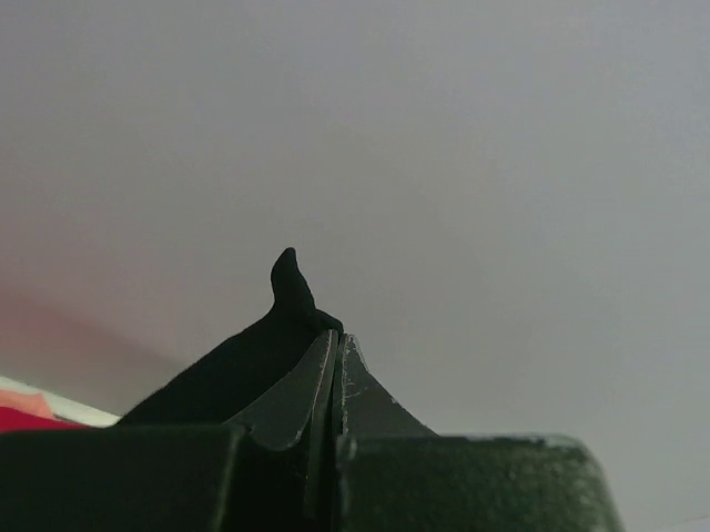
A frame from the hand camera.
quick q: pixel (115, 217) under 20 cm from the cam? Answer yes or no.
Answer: no
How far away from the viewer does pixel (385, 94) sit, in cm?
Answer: around 24.7 cm
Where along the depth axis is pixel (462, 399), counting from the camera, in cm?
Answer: around 46.5 cm
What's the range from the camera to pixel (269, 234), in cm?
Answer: around 31.7 cm
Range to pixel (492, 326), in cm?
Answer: around 38.3 cm
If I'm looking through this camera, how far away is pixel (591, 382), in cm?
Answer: around 44.4 cm
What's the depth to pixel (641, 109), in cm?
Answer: around 25.0 cm
